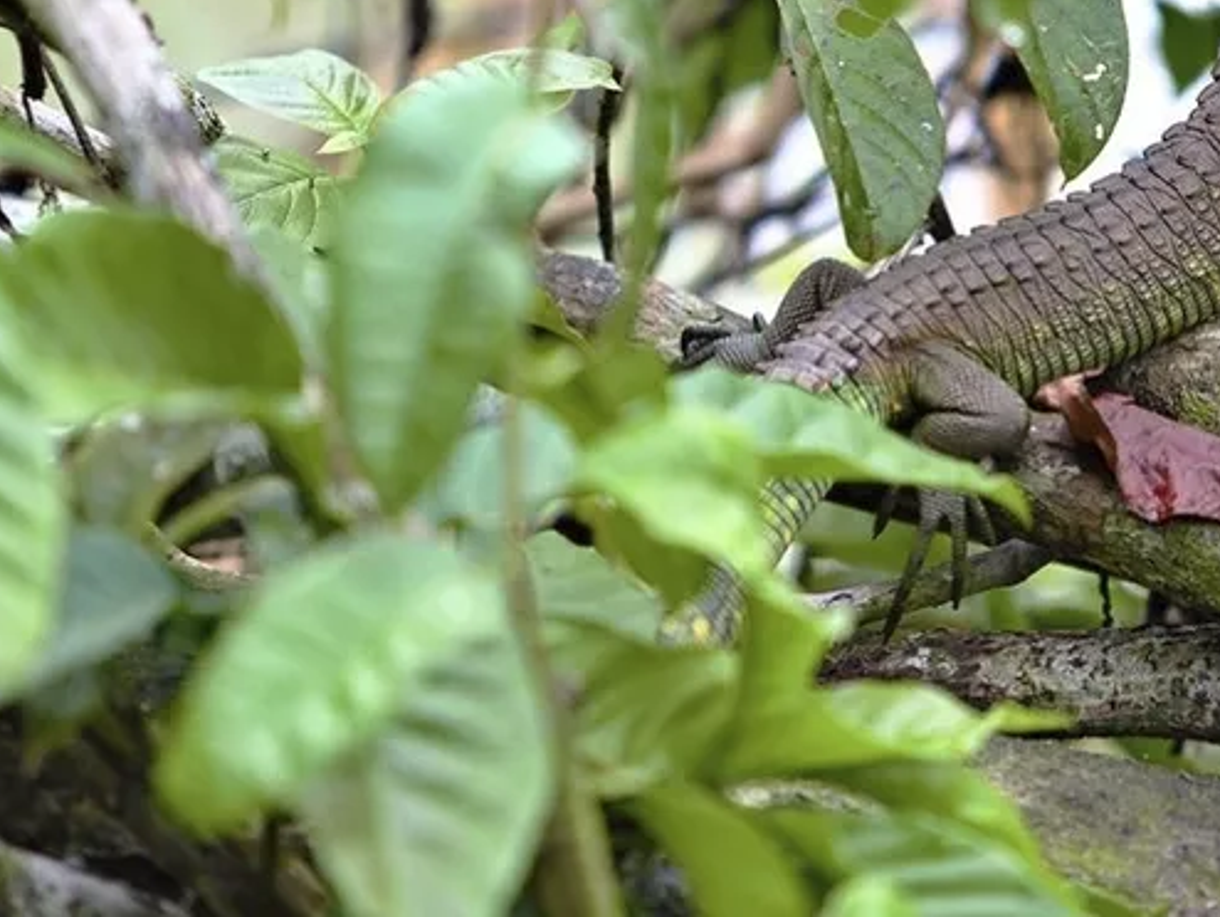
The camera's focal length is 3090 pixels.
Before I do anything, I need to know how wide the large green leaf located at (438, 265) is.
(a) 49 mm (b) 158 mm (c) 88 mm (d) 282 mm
(a)
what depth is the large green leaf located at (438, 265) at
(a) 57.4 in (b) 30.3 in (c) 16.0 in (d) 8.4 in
(b)
